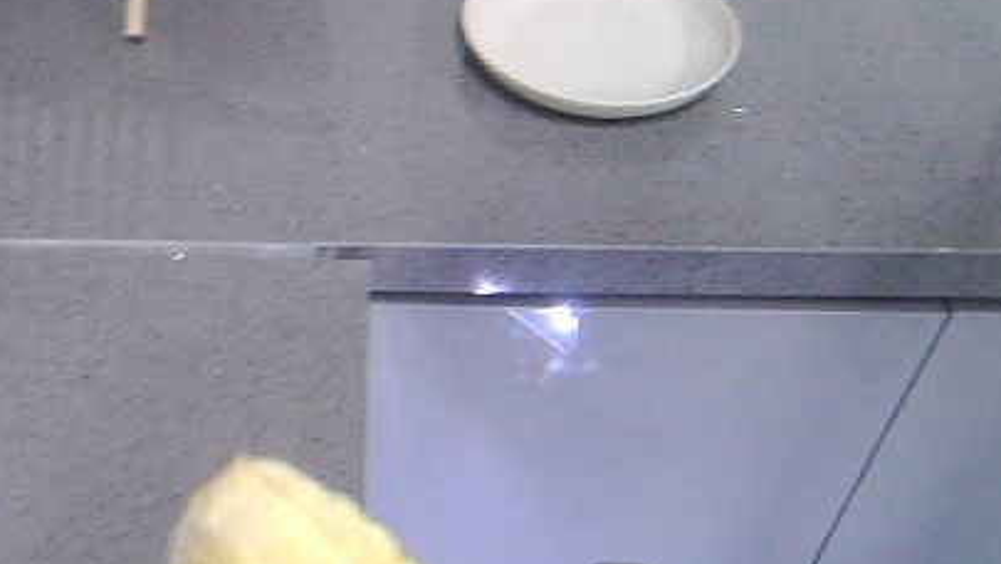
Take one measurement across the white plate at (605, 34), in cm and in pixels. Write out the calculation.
Real size ≈ 20.2 cm
Opposite edges: (462, 10), (737, 56)
Apparent size = √((737 − 462)² + (56 − 10)²) = 279 px
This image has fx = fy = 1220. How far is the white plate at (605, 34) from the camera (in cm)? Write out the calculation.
Depth = focal length × real size / apparent size = 1220 × 20.2 / 279 = 88.3 cm
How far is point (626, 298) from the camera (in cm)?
81.2
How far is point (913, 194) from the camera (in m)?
0.83
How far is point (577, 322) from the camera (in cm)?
82.3
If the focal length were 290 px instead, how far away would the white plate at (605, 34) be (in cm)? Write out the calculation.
Depth = focal length × real size / apparent size = 290 × 20.2 / 279 = 21.0 cm
